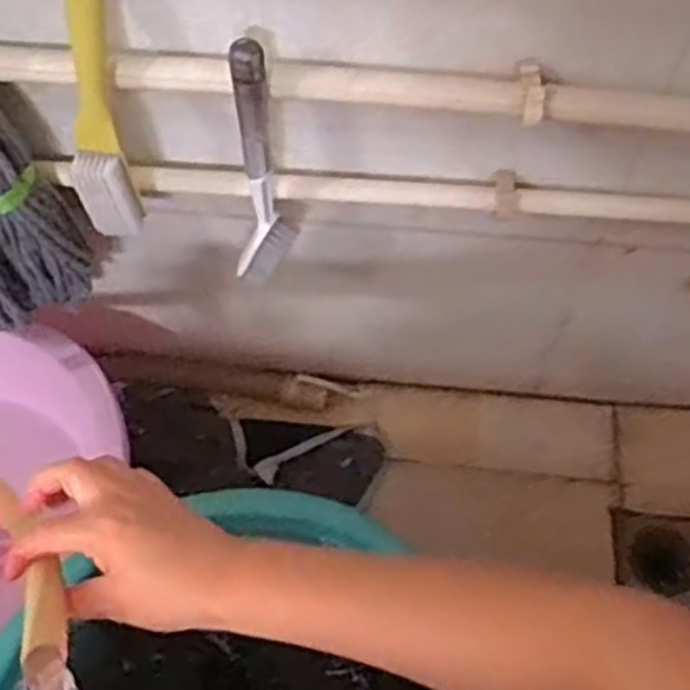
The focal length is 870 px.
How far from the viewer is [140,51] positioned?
615 millimetres

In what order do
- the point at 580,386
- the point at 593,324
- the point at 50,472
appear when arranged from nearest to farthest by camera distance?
1. the point at 50,472
2. the point at 593,324
3. the point at 580,386

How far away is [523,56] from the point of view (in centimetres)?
61.4

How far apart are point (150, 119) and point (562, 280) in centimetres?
42.3

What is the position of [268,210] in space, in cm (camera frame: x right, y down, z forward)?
(-6.1, -10.7, 68.9)

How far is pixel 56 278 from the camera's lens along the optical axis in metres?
0.730

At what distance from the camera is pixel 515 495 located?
3.302 feet

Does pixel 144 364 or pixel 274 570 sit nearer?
pixel 274 570

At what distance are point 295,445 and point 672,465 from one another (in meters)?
0.435

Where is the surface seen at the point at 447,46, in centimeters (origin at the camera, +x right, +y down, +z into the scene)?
(7.1, -20.9, 59.9)

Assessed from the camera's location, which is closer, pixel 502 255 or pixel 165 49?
pixel 165 49

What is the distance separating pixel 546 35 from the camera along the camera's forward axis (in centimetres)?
59.7

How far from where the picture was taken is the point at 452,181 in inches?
28.14

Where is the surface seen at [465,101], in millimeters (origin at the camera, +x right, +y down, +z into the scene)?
(83, -169, 597)

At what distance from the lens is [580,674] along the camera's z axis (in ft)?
1.242

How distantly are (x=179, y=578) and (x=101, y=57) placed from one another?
34.1cm

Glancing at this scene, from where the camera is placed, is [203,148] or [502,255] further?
[502,255]

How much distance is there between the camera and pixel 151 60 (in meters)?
0.614

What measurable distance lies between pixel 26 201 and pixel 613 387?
0.676 metres

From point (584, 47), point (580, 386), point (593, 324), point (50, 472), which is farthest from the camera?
point (580, 386)

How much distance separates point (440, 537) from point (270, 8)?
2.100 ft

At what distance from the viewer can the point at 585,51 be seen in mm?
607

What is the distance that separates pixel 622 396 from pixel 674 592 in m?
0.221
